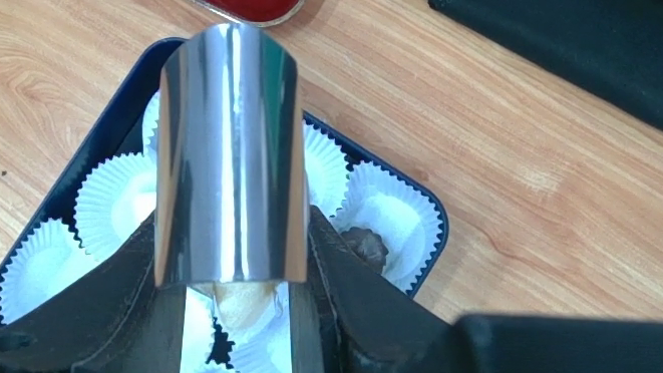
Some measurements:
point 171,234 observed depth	110 mm
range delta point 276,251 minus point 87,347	41 mm
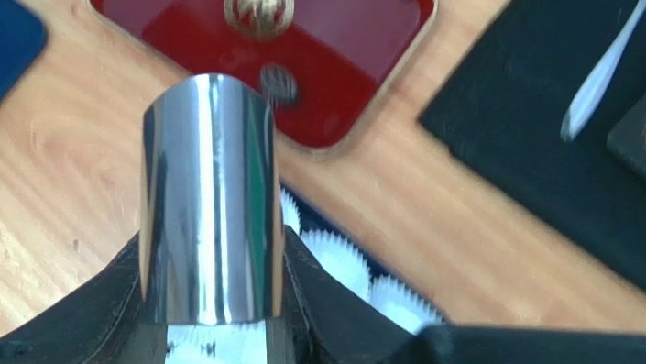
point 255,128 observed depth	119 mm
